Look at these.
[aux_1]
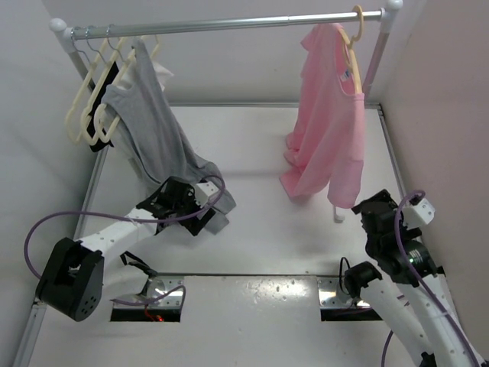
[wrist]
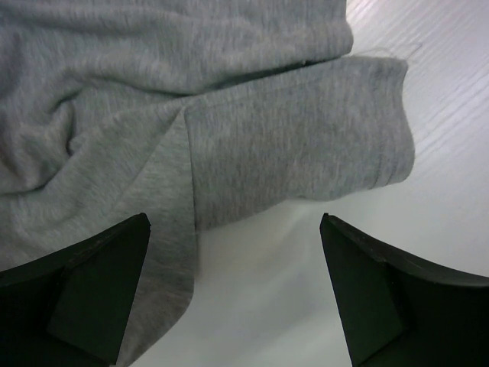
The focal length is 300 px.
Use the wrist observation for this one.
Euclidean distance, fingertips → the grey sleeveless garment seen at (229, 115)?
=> 5.5 cm
